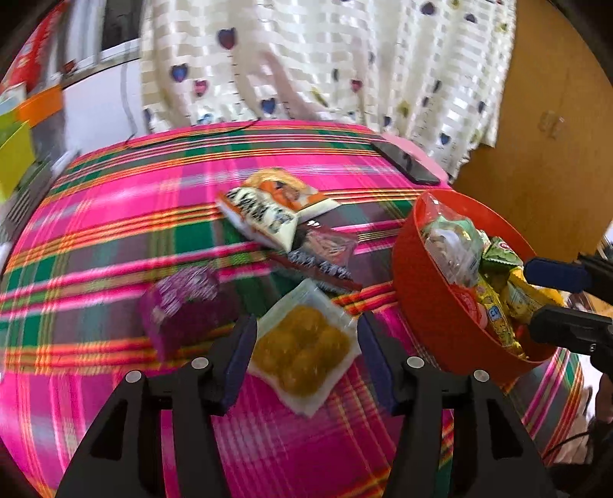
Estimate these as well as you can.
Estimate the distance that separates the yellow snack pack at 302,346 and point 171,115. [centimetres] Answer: approximately 59.7 centimeters
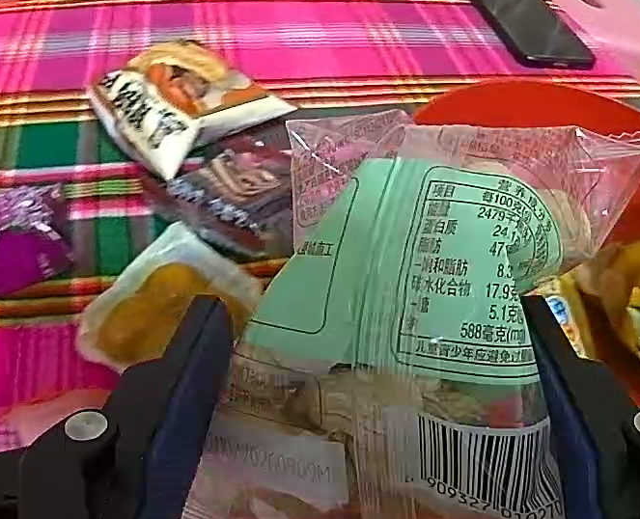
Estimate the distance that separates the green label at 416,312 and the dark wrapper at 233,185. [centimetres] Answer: approximately 18.1 centimeters
